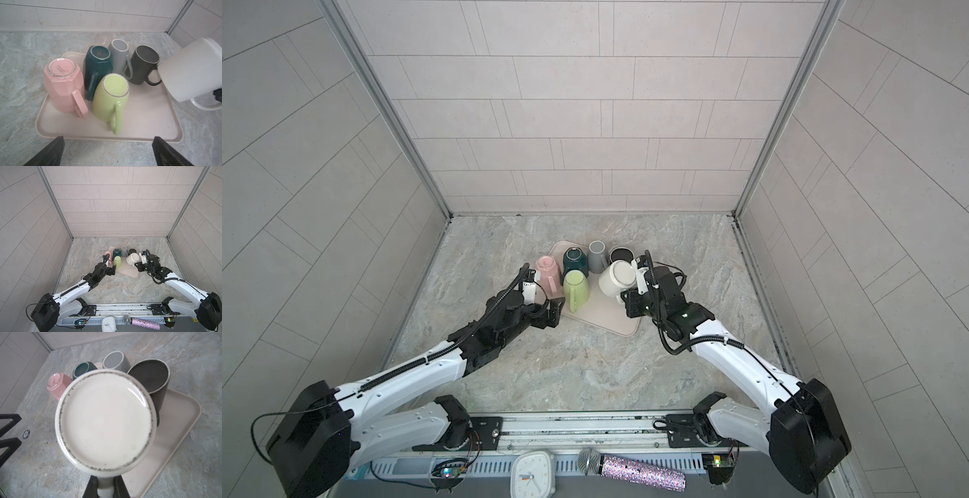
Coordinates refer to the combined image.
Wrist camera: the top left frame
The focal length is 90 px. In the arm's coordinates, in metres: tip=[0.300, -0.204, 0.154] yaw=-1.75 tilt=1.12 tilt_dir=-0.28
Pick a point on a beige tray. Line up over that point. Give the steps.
Beige tray: pixel (146, 121)
Spot straight below the gripper: (94, 153)
Error right in the picture ≈ 0.144 m
Error up in the picture ≈ 0.073 m
Picture right, in the arm's axes = (cos(yaw), sin(yaw)) = (cos(-1.75), sin(-1.75)) = (-0.178, -0.984)
Picture up, in the arm's axes = (-sin(yaw), cos(yaw)) = (0.984, -0.178)
Move = error right × picture right + error up × picture up = 0.144 × (-0.178, -0.984) + 0.073 × (0.984, -0.178) = (0.046, -0.155) m
Goal = tip + move = (0.300, -0.204) + (0.046, -0.155) = (0.346, -0.359) m
Distance to move = √(0.046² + (-0.155)²) = 0.162 m
Lined up before the move (within 0.02 m)? 0.162 ≥ 0.02, so no
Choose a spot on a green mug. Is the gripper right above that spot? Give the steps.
Green mug: pixel (109, 98)
Spot straight below the gripper: (94, 153)
Error right in the picture ≈ 0.014 m
Error up in the picture ≈ 0.076 m
Picture right, in the arm's axes = (cos(yaw), sin(yaw)) = (cos(-1.75), sin(-1.75)) = (-0.178, -0.984)
Picture up, in the arm's axes = (-sin(yaw), cos(yaw)) = (0.984, -0.178)
Move = error right × picture right + error up × picture up = 0.014 × (-0.178, -0.984) + 0.076 × (0.984, -0.178) = (0.072, -0.027) m
Goal = tip + move = (0.300, -0.204) + (0.072, -0.027) = (0.372, -0.231) m
Distance to move = √(0.072² + (-0.027)²) = 0.077 m
Lined up (within 0.02 m)? 0.077 ≥ 0.02, so no
